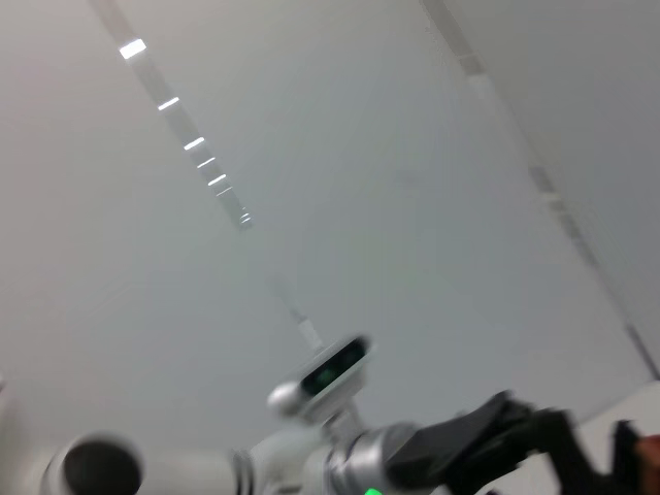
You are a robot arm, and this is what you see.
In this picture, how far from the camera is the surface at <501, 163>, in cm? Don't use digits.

Ninety-one centimetres

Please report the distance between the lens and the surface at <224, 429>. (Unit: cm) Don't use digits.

Eighty-seven centimetres

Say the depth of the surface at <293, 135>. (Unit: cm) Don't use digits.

Eighty-eight centimetres

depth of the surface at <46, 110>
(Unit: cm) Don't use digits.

Eighty-five centimetres

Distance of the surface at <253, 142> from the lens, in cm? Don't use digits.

Eighty-eight centimetres

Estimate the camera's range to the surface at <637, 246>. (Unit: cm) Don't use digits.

Eighty-seven centimetres

